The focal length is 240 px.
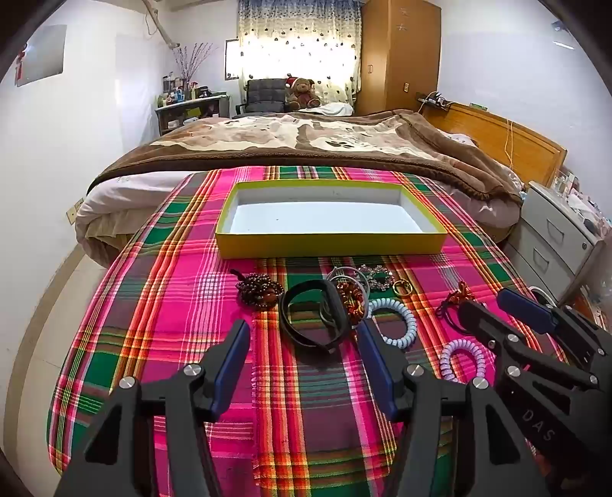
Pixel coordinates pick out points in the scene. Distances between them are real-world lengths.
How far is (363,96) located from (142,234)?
2.621m

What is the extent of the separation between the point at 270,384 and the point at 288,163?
1.883 feet

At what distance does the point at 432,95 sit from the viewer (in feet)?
4.664

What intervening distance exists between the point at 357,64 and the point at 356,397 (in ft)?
9.626

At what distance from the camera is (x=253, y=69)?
192.4cm

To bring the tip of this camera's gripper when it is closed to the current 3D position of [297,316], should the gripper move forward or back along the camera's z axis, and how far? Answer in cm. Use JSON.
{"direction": "forward", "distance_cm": 7.3}

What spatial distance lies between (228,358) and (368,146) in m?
1.087

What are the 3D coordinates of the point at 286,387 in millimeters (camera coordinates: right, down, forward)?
(-12, 91, 154)

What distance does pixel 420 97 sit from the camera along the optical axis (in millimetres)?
1540

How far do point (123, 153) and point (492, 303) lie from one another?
7.350ft

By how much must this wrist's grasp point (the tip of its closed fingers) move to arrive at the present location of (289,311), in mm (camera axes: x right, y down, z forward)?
(-11, 8, 78)

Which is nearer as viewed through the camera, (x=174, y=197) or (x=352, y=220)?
(x=352, y=220)

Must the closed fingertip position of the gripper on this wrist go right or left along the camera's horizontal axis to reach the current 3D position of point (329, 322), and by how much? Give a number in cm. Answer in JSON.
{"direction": "right", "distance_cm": 2.4}

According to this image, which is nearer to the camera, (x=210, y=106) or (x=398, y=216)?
(x=398, y=216)

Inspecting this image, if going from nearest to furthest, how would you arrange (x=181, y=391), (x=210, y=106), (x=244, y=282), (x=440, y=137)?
(x=181, y=391) < (x=244, y=282) < (x=440, y=137) < (x=210, y=106)

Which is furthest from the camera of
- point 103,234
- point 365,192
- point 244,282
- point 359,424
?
point 103,234

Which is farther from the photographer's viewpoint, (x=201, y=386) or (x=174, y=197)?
(x=174, y=197)

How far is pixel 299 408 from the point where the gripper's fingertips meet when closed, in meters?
0.067

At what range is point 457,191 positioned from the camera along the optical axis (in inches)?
24.95

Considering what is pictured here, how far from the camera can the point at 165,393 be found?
0.200 ft

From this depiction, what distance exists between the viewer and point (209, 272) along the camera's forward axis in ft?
0.777

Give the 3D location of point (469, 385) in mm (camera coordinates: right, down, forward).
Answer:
(60, 44, 60)

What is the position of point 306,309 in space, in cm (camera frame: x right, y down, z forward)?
(0.3, 4.2, 21.1)

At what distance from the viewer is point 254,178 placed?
434mm

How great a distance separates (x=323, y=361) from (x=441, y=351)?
108mm

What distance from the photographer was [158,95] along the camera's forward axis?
1.658 m

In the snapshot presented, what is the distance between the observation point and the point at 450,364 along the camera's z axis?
163mm
